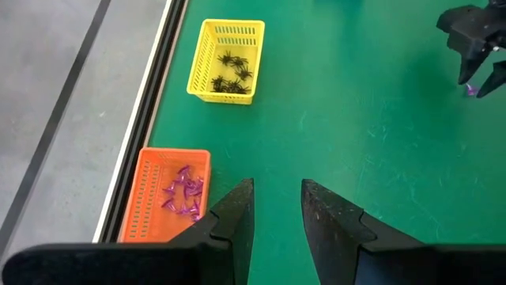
axial distance tip to the yellow basket @ (232, 36) ... 0.429 metres
offset from gripper axis to the orange basket @ (153, 224) ... left: 0.175 metres, then down: 0.205 metres
the yellow basket @ (232, 36) left or right of hand ... left
